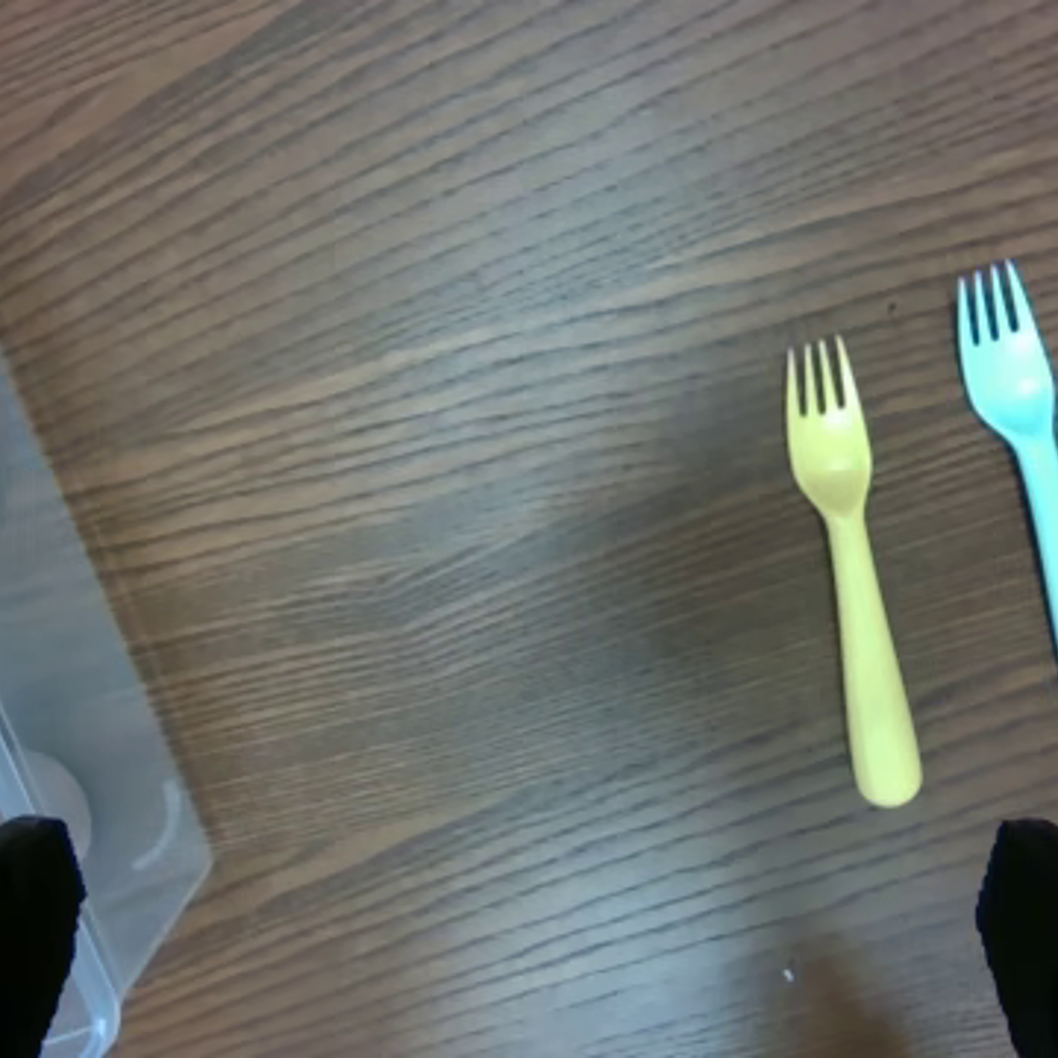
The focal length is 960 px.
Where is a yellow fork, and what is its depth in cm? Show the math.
Position in the image: (827, 430)
Edges: (809, 349), (900, 804)
Size in pixels = √((900 − 809)² + (804 − 349)²) = 464 px
Real size ≈ 15.7 cm
Depth = focal length × real size / size in pixels = 960 × 15.7 / 464 = 32.5 cm
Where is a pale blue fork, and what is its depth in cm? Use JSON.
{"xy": [1003, 351], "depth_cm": 29.8}
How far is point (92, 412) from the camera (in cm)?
34.7
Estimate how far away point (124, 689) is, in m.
0.354
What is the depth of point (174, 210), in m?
0.332
